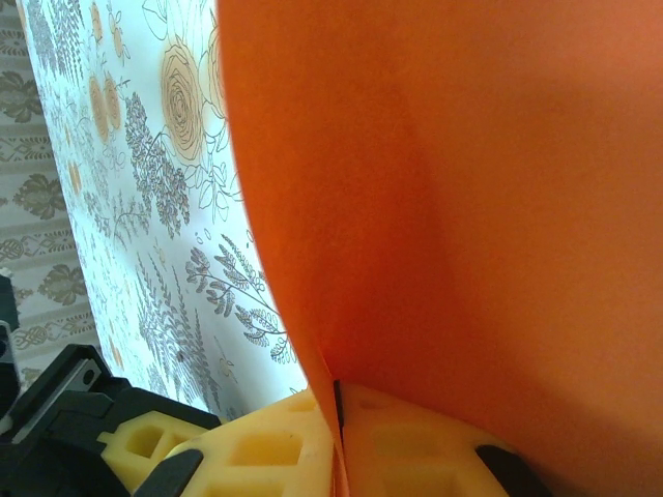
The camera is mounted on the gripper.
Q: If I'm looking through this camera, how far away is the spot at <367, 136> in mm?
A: 75
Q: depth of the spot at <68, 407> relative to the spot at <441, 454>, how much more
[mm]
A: 79
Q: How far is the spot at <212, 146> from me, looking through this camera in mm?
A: 128
